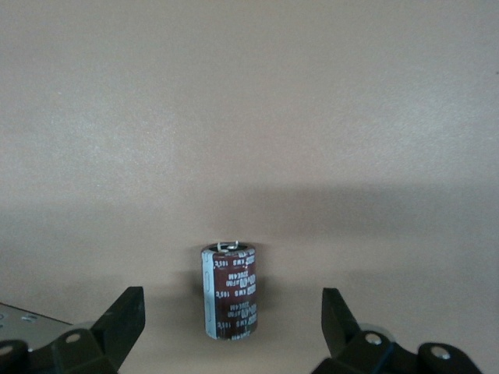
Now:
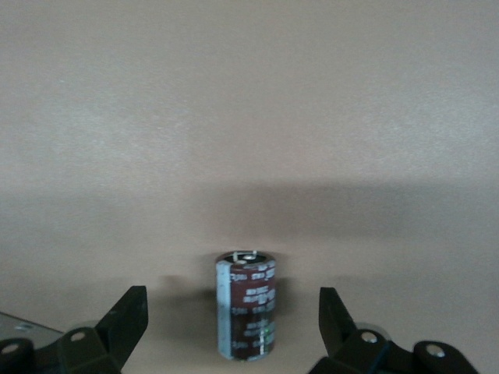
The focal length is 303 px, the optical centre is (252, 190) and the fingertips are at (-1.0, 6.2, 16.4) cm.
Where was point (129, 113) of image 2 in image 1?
[121, 120]
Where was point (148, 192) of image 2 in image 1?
[140, 191]
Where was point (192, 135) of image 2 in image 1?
[179, 138]
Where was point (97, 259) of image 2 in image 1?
[94, 253]
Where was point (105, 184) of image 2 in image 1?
[101, 185]
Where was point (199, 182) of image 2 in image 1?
[185, 181]
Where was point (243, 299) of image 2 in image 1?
[226, 284]
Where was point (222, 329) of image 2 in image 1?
[208, 311]
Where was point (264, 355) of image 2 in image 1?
[248, 334]
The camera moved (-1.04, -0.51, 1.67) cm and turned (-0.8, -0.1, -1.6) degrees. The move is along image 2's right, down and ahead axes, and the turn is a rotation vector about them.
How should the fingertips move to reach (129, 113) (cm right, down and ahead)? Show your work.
Match in image 1: (121, 120)
Lens distortion: small
Corrected for the turn = (121, 120) rotated by (0.8, 0.1, 1.6) degrees = (123, 112)
Disparity in x = 123 - 129 = -6 px, too small to triangulate
Depth by eye ≈ 16.2 cm
Right of the camera = (x - centre x) × depth / focal length = (129 - 252) × 16.2 / 303 = -6.6 cm
Down from the camera = (y - centre y) × depth / focal length = (113 - 190) × 16.2 / 303 = -4.1 cm
Offset = (right, down, depth) - fingertips = (-6.6, -4.1, 16.2) - (-1.0, 6.2, 16.4) = (-5.6, -10.3, -0.2) cm
If I closed now, would that point be between the fingertips? no
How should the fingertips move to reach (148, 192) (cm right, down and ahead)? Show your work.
Match in image 1: (140, 191)
Lens distortion: small
Corrected for the turn = (140, 191) rotated by (0.8, 0.1, 1.6) degrees = (141, 184)
Disparity in y = 184 - 192 = -8 px, too small to triangulate
Depth by eye ≈ 16.5 cm
Right of the camera = (x - centre x) × depth / focal length = (148 - 252) × 16.5 / 303 = -5.7 cm
Down from the camera = (y - centre y) × depth / focal length = (192 - 190) × 16.5 / 303 = 0.1 cm
Offset = (right, down, depth) - fingertips = (-5.7, 0.1, 16.5) - (-1.0, 6.2, 16.4) = (-4.7, -6.1, 0.1) cm
If I closed now, would that point be between the fingertips? no
